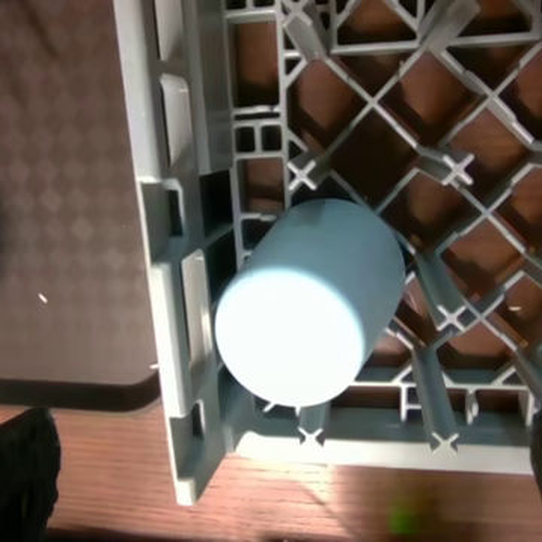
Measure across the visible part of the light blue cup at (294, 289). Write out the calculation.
Physical size ≈ 5.6 cm
Endpoints: (250, 256), (373, 348)
Size in pixels = √((373 − 250)² + (348 − 256)²) = 154 px
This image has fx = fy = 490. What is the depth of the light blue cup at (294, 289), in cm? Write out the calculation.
Depth = focal length × physical size ÷ size in pixels = 490 × 5.6 ÷ 154 = 17.8 cm
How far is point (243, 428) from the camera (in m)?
0.268
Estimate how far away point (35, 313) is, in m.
0.310
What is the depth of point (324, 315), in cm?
16.8
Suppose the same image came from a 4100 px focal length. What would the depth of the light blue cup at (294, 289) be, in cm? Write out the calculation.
Depth = focal length × physical size ÷ size in pixels = 4100 × 5.6 ÷ 154 = 149.1 cm
